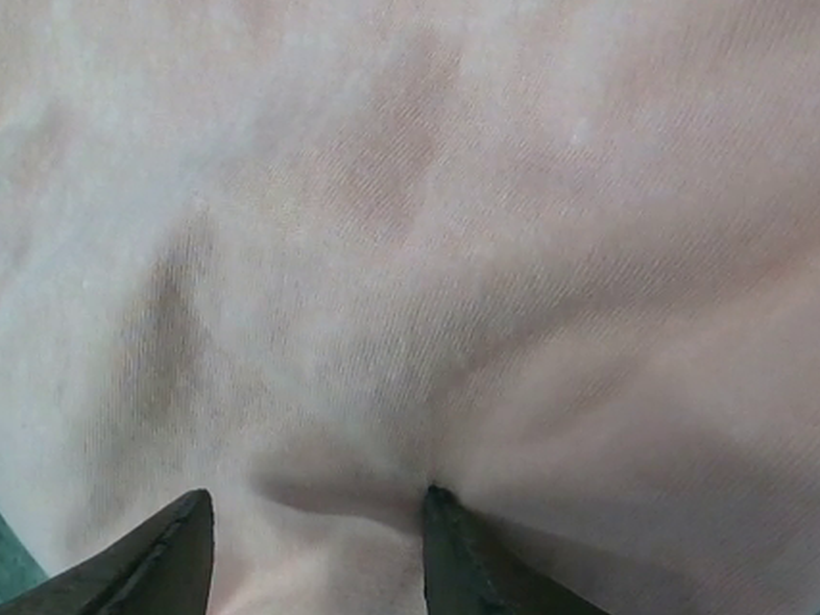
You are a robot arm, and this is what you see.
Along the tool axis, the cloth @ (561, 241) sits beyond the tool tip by 1.5 cm.
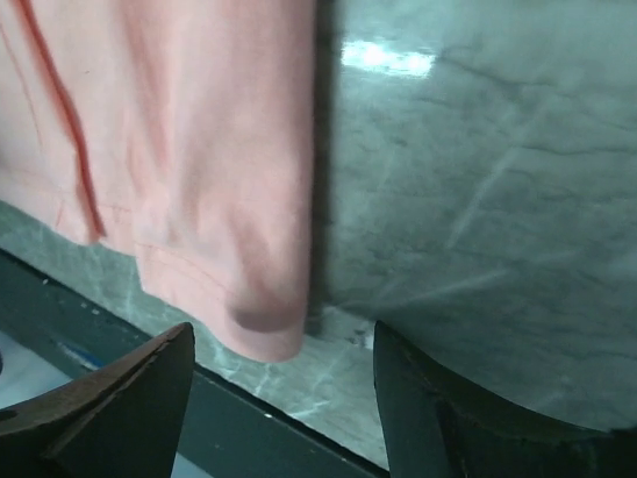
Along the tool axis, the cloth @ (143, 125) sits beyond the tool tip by 5.0 cm.
